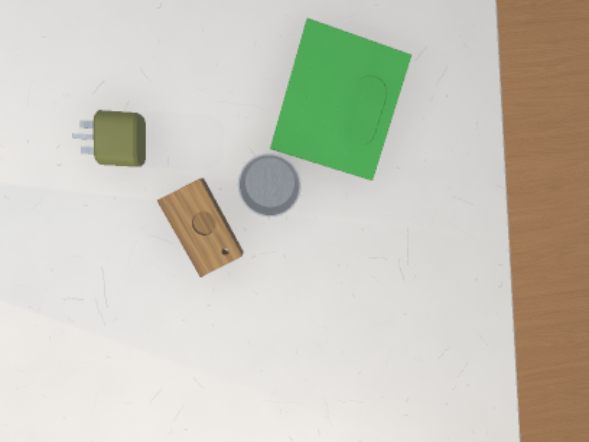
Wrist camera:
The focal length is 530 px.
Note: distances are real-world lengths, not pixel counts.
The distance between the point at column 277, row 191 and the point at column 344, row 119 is 0.089m.
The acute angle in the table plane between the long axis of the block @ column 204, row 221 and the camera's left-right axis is 63 degrees.
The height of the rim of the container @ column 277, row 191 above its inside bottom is 0.082m.
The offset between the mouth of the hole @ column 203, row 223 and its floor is 0.011m.
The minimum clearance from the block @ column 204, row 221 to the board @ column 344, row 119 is 0.066m.
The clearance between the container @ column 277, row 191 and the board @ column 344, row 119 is 0.005m.
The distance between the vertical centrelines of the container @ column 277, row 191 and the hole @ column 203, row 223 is 0.068m.
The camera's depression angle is 84 degrees.
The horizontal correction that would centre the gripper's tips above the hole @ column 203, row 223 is 0.084m.
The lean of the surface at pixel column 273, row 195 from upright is 89 degrees.
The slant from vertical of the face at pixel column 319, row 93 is 90 degrees.
